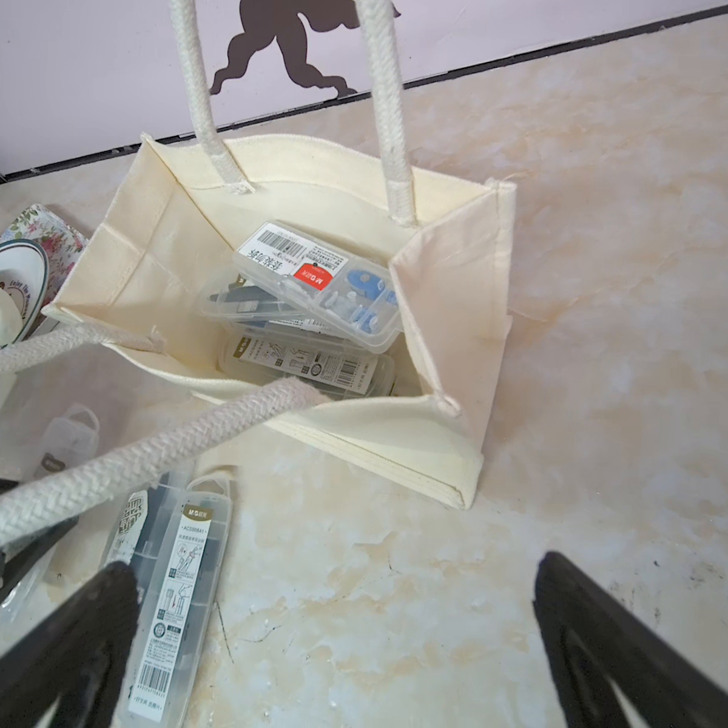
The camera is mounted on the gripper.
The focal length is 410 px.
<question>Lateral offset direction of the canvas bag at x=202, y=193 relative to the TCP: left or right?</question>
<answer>Left</answer>
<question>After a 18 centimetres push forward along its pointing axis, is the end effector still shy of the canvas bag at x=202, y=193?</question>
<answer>Yep</answer>
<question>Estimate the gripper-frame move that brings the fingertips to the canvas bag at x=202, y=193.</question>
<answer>Left 9.2 centimetres, up 5.3 centimetres and forward 22.7 centimetres</answer>
